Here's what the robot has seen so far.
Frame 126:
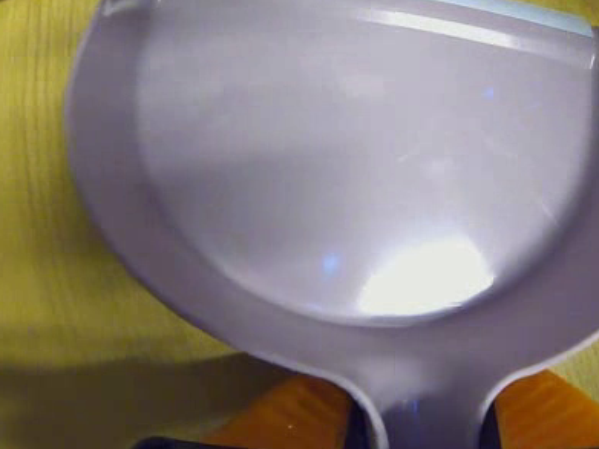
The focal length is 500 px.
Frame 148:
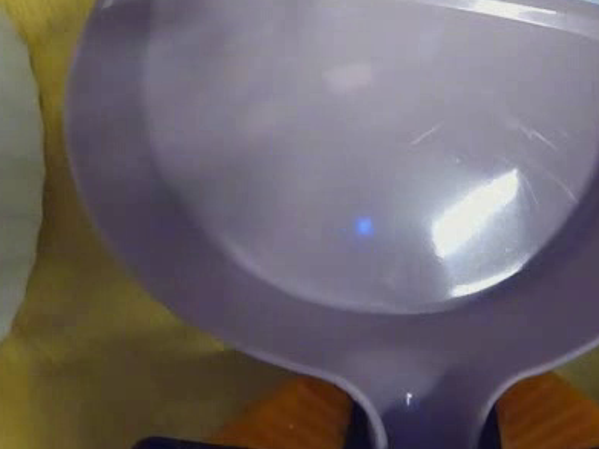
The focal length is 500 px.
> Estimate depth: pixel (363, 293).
0.152 metres or so.
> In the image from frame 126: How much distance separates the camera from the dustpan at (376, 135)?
The depth is 0.155 metres.
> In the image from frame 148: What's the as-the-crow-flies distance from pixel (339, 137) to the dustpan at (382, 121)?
They're about 0.016 metres apart.
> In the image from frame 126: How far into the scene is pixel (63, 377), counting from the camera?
Maybe 0.164 metres.
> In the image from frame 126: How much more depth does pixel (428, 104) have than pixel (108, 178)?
0.024 metres.
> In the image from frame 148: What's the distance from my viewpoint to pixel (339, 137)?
The camera is 0.159 metres from pixel (339, 137).
